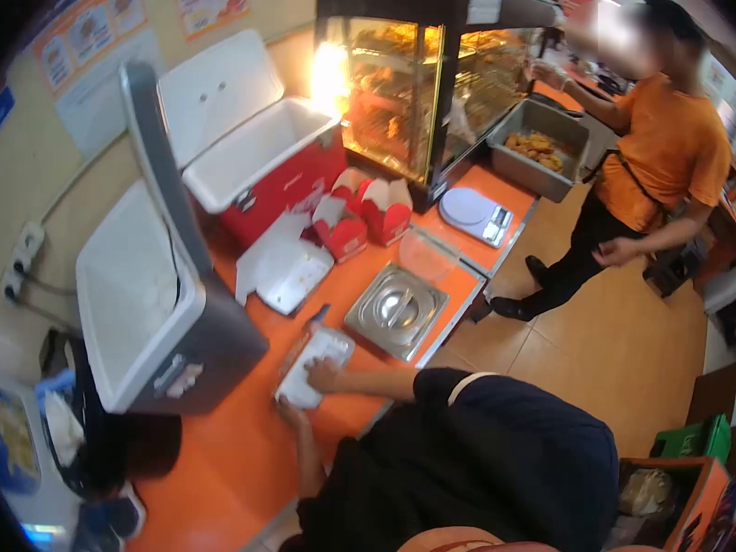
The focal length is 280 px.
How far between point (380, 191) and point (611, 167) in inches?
30.21

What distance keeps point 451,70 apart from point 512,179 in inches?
23.83

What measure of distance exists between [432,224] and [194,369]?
690mm

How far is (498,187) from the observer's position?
2.918 ft

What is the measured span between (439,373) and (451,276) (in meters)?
0.354

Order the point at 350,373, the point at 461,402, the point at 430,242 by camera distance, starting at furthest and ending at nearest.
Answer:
the point at 430,242
the point at 350,373
the point at 461,402

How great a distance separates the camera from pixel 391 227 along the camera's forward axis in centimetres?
68.2

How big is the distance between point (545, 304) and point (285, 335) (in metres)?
1.450

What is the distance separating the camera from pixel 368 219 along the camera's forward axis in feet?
2.413

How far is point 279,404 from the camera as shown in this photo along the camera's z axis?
53.2 centimetres

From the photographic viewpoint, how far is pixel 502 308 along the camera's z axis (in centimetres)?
140.4

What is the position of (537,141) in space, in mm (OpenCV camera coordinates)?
(674, -555, 900)

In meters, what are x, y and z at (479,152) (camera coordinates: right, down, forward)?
(0.380, -0.433, 0.864)

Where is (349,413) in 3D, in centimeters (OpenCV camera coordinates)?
(-4.9, 34.0, 64.4)

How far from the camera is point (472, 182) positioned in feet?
2.854

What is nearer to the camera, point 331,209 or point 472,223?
point 331,209

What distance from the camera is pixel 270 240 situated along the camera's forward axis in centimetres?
76.1

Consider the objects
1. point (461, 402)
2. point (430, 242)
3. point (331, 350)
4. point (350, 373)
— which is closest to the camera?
point (461, 402)

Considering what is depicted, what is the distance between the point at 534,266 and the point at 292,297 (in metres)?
1.443

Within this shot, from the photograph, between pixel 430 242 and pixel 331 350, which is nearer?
pixel 331 350

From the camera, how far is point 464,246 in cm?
74.6

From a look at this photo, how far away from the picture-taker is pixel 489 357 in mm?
1330

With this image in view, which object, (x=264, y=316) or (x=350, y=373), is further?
(x=264, y=316)
